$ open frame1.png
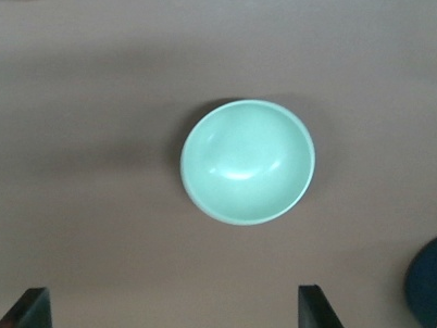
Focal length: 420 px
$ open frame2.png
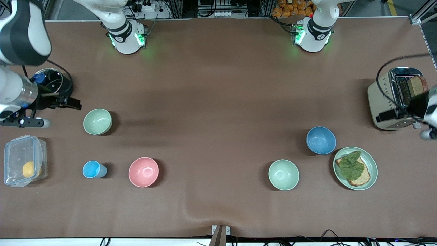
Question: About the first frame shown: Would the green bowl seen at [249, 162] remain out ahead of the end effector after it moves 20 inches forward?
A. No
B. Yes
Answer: A.

